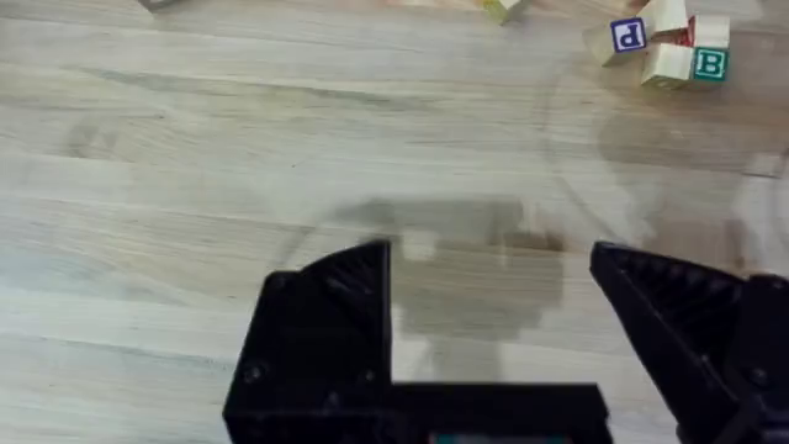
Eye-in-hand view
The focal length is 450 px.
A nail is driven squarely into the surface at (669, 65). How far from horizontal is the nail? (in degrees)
88
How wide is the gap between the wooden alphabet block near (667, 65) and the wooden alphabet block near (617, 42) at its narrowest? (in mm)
10
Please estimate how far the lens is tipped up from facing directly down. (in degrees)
4
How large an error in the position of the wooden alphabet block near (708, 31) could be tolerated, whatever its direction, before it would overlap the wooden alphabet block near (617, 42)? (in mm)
32
